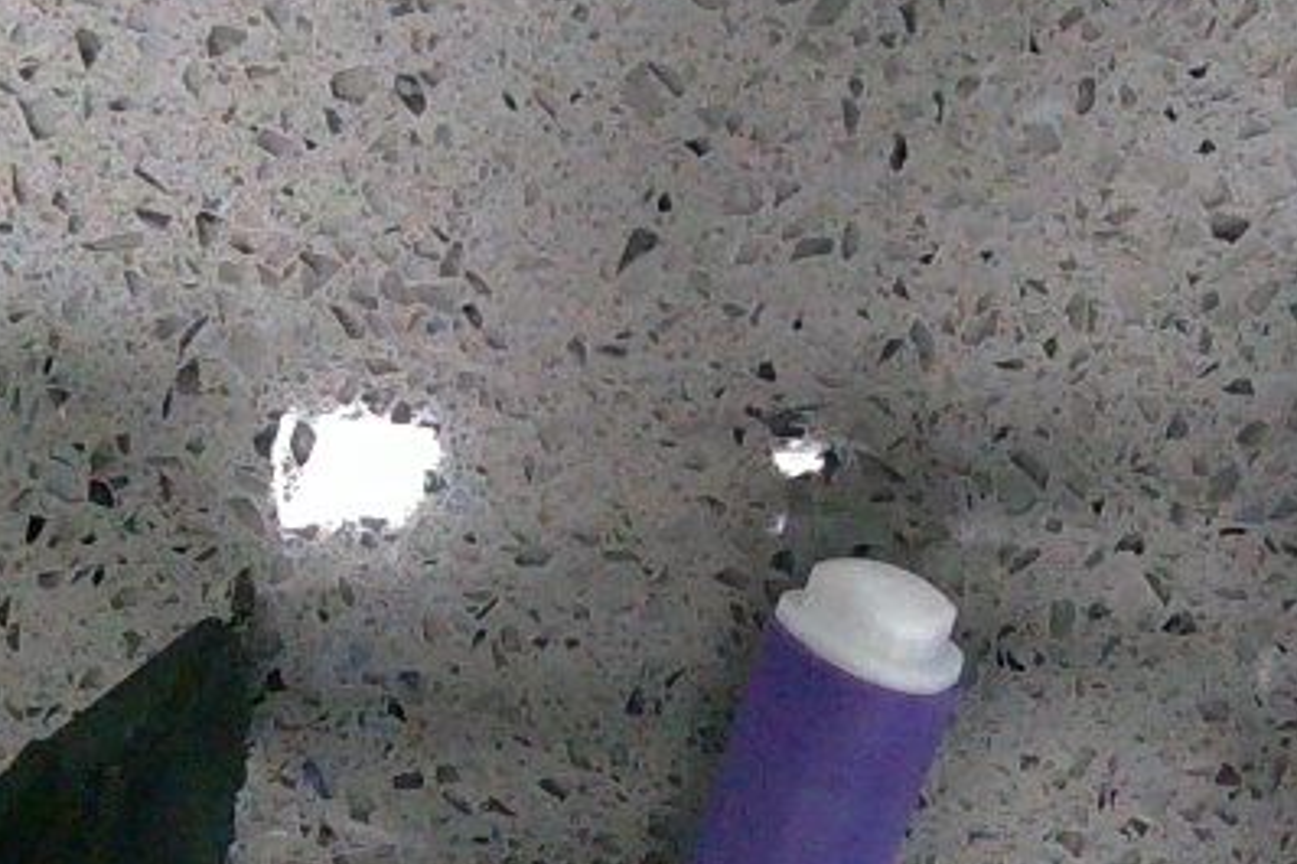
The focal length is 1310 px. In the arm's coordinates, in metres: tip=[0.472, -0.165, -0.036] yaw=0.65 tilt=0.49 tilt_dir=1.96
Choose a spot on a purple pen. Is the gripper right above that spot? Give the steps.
Purple pen: pixel (852, 689)
Where the gripper would land: (758, 663)
Error right in the picture: about 0.006 m
Error up in the picture: about -0.001 m
Picture right, in the arm's axes = (cos(yaw), sin(yaw)) = (cos(0.65), sin(0.65)) = (0.796, 0.605)
Picture up, in the arm's axes = (-sin(yaw), cos(yaw)) = (-0.605, 0.796)
Move = error right * picture right + error up * picture up = 0.006 * (0.796, 0.605) + (-0.001) * (-0.605, 0.796) = (0.005, 0.003) m
Goal = tip + move = (0.472, -0.165) + (0.005, 0.003) = (0.477, -0.162) m
Distance to move = sqrt(0.005^2 + 0.003^2) = 0.006 m
Lined up (within 0.02 m)? 0.006 < 0.02, so yes
